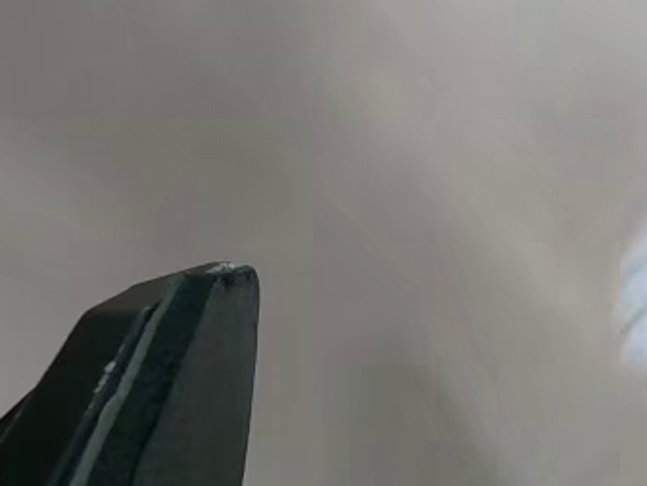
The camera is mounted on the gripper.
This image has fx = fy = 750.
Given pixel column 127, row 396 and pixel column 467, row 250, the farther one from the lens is pixel column 467, row 250.
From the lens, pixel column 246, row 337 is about 0.095 meters away.
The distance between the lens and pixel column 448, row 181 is 0.158 meters.
